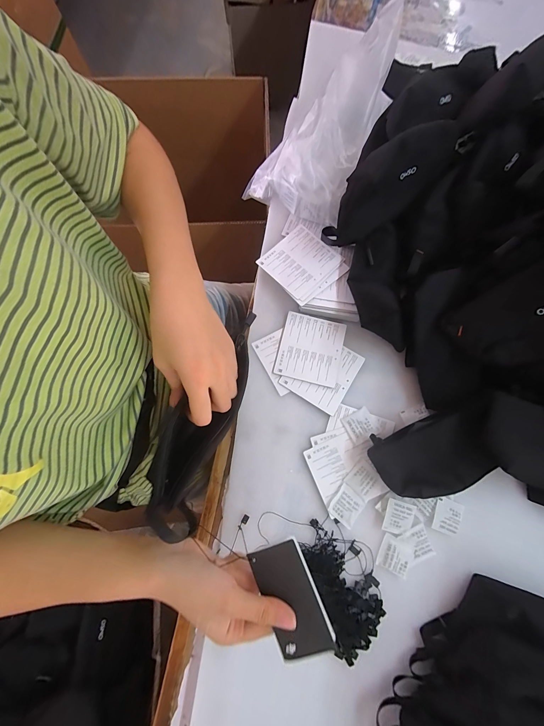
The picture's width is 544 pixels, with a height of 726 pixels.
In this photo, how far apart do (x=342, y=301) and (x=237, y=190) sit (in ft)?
3.079

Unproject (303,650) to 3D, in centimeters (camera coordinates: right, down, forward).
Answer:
(2.7, 24.5, 23.5)

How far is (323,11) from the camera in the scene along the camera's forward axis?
59.9 cm

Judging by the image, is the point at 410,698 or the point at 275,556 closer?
the point at 275,556

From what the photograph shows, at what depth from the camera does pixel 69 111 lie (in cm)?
21.4

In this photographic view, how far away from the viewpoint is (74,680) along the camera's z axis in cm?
43.8

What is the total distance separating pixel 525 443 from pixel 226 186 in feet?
3.966

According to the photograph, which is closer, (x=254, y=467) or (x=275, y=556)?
(x=275, y=556)

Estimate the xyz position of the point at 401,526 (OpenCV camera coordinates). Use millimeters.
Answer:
(165, 207, 350)

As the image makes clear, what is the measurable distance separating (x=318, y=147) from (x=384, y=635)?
648mm

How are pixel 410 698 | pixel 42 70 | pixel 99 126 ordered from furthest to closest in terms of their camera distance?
pixel 410 698, pixel 99 126, pixel 42 70

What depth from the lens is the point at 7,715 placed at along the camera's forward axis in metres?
0.443

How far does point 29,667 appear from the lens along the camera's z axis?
48.0 centimetres

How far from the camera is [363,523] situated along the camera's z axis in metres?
0.353

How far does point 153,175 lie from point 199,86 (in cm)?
92.0

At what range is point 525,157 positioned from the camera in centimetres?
36.0

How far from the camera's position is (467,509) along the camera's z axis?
361mm

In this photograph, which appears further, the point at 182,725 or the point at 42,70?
the point at 182,725

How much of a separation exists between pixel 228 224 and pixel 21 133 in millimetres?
500

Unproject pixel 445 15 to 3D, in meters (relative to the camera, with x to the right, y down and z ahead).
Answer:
(0.391, -0.783, 0.619)

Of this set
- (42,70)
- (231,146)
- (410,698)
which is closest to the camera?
(42,70)

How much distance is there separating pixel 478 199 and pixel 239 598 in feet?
1.719

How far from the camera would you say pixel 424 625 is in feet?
1.078
